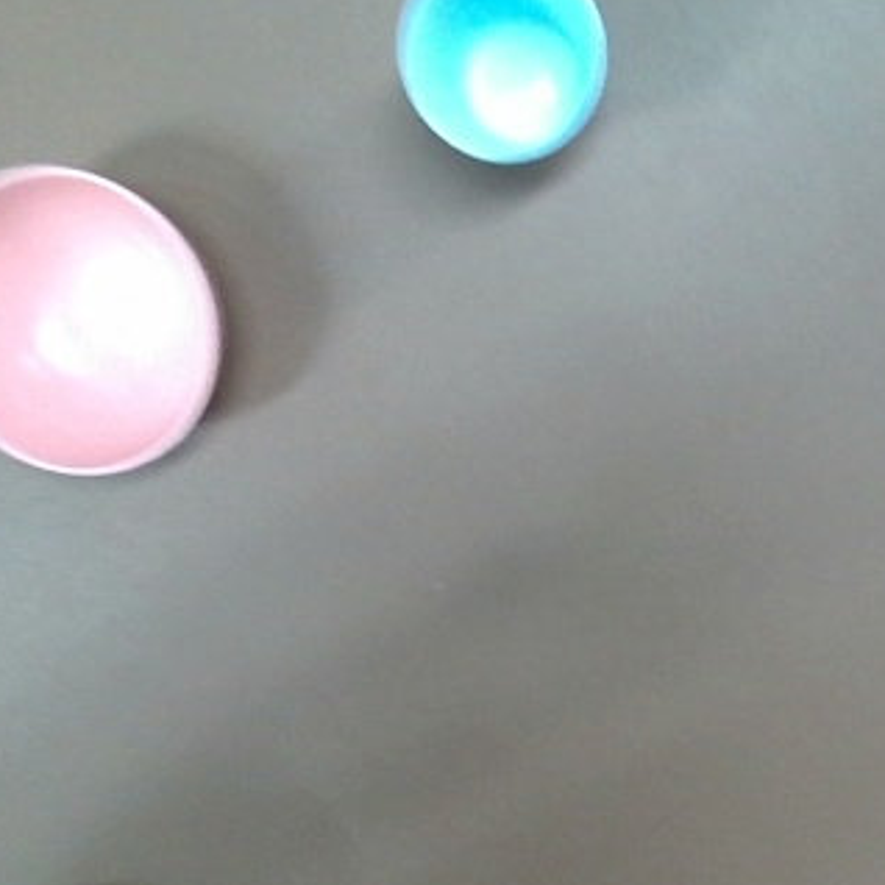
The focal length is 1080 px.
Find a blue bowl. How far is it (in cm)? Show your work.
Pixel: (502, 29)
Edge pixels: (399, 50), (605, 50)
Apparent span = 605 − 399 = 206 px
Physical span ≈ 8.3 cm
Depth = focal length × physical span / apparent span = 1080 × 8.3 / 206 = 43.5 cm
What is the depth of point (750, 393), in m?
0.515
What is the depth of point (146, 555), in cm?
56.1
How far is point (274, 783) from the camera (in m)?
0.596
